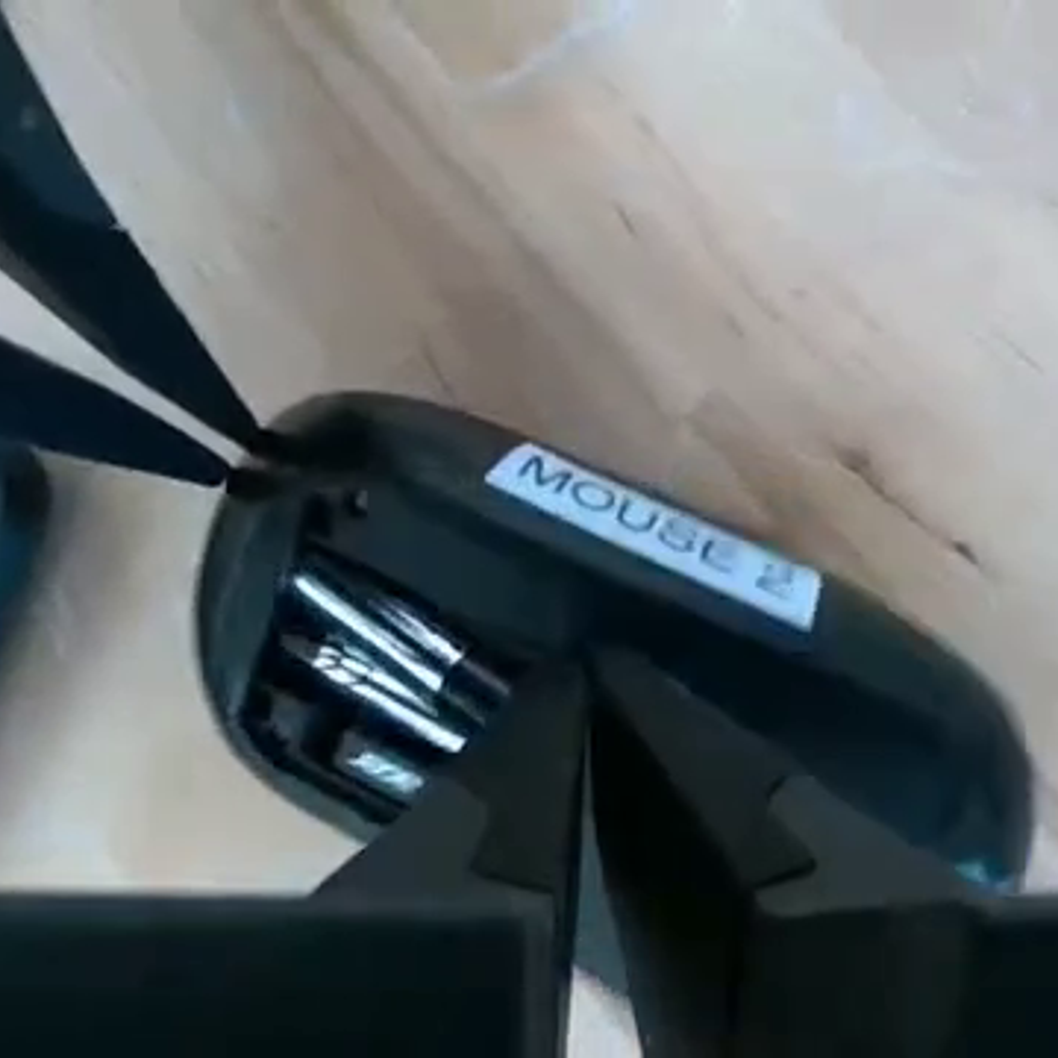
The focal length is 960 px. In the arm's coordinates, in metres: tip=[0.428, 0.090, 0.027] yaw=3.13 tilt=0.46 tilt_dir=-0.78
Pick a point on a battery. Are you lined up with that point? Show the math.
Battery: at (398, 659)
Where the gripper would land: (649, 644)
Error right in the picture ≈ -0.025 m
Error up in the picture ≈ 0.002 m
Picture right, in the arm's axes = (cos(yaw), sin(yaw)) = (cos(3.13), sin(3.13)) = (-1.000, 0.012)
Picture up, in the arm's axes = (-sin(yaw), cos(yaw)) = (-0.012, -1.000)
Move = error right × picture right + error up × picture up = -0.025 × (-1.000, 0.012) + 0.002 × (-0.012, -1.000) = (0.025, -0.002) m
New position = tip + move = (0.428, 0.090) + (0.025, -0.002) = (0.453, 0.088) m
Length of the move = √(0.025² + (-0.002)²) = 0.025 m
Lined up (within 0.02 m)? 0.025 ≥ 0.02, so no
